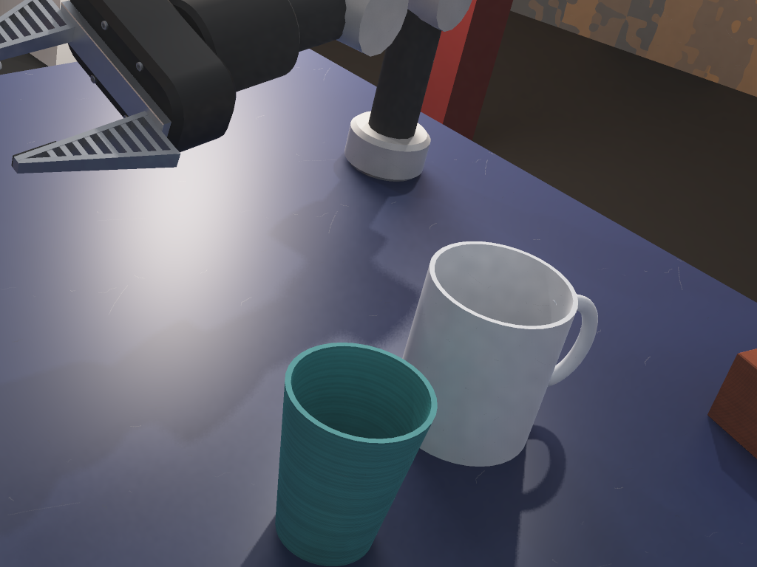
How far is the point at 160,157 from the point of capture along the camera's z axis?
0.601m

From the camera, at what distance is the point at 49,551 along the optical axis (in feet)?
1.788

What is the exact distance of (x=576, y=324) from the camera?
824 millimetres

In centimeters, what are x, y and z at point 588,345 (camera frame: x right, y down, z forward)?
(13.2, 3.9, 70.4)

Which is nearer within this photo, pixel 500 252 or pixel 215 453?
pixel 215 453

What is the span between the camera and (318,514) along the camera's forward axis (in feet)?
1.809

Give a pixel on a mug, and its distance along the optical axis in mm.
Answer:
[489,354], 621 mm

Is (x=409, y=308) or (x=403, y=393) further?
(x=409, y=308)

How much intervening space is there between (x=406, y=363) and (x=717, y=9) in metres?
2.917

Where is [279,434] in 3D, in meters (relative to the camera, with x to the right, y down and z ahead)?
(-0.058, 0.088, 0.652)

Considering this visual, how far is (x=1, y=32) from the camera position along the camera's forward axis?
24.13 inches

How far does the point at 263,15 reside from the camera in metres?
0.660

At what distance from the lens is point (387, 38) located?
747mm

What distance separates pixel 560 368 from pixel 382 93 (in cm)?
32.1

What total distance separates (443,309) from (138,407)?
184 millimetres

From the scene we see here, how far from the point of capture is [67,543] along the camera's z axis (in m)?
0.551

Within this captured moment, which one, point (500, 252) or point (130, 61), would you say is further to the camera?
point (500, 252)

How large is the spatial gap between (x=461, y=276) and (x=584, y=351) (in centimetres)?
9.3
